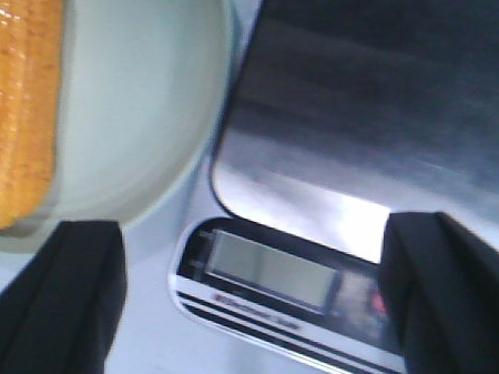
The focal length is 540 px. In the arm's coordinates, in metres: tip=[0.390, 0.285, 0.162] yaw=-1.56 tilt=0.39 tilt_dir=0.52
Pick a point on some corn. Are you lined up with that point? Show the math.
Corn: pixel (0, 157)
Where the gripper would land: (303, 179)
Gap right in the image ≈ -0.129 m
Gap up in the image ≈ 0.011 m
Image right, in the arm's axes = (cos(yaw), sin(yaw)) = (cos(-1.56), sin(-1.56)) = (0.011, -1.000)
Image up, in the arm's axes = (-sin(yaw), cos(yaw)) = (1.000, 0.011)
Move = gap right · image right + gap up · image up = -0.129 · (0.011, -1.000) + 0.011 · (1.000, 0.011) = (0.010, 0.129) m
New position = tip + move = (0.390, 0.285) + (0.010, 0.129) = (0.400, 0.414) m
Length of the move = √(0.010² + 0.129²) = 0.129 m
Lined up (within 0.02 m)? 0.129 ≥ 0.02, so no
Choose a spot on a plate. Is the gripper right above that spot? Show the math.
Plate: pixel (148, 16)
Where the gripper would land: (303, 179)
Gap right in the image ≈ -0.074 m
Gap up in the image ≈ 0.074 m
Image right, in the arm's axes = (cos(yaw), sin(yaw)) = (cos(-1.56), sin(-1.56)) = (0.011, -1.000)
Image up, in the arm's axes = (-sin(yaw), cos(yaw)) = (1.000, 0.011)
Move = gap right · image right + gap up · image up = -0.074 · (0.011, -1.000) + 0.074 · (1.000, 0.011) = (0.073, 0.075) m
New position = tip + move = (0.390, 0.285) + (0.073, 0.075) = (0.463, 0.360) m
Length of the move = √(0.073² + 0.075²) = 0.105 m
Lined up (within 0.02 m)? 0.105 ≥ 0.02, so no
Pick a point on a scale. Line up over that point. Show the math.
Scale: pixel (418, 73)
Where the gripper would land: (303, 179)
Gap right in the image ≈ 0.045 m
Gap up in the image ≈ 0.042 m
Image right, in the arm's axes = (cos(yaw), sin(yaw)) = (cos(-1.56), sin(-1.56)) = (0.011, -1.000)
Image up, in the arm's axes = (-sin(yaw), cos(yaw)) = (1.000, 0.011)
Move = gap right · image right + gap up · image up = 0.045 · (0.011, -1.000) + 0.042 · (1.000, 0.011) = (0.042, -0.045) m
New position = tip + move = (0.390, 0.285) + (0.042, -0.045) = (0.432, 0.240) m
Length of the move = √(0.042² + (-0.045)²) = 0.062 m
Already lined up (within 0.02 m)? 0.062 ≥ 0.02, so no
